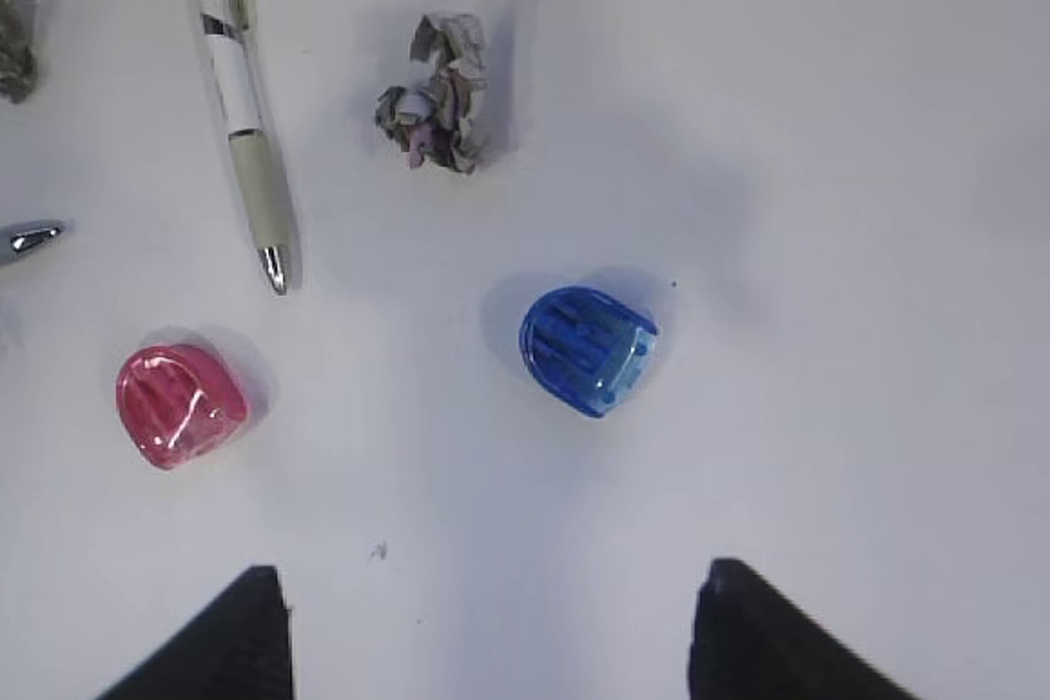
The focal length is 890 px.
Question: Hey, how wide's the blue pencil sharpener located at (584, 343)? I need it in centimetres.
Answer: 4.0 centimetres.

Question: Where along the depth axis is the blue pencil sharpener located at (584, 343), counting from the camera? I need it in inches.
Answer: 11.1 inches.

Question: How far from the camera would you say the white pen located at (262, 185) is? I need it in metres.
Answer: 0.300 metres.

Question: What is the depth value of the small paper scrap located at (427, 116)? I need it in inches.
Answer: 10.9 inches.

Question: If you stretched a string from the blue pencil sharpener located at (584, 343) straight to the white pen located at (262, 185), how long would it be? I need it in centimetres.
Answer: 12.1 centimetres.

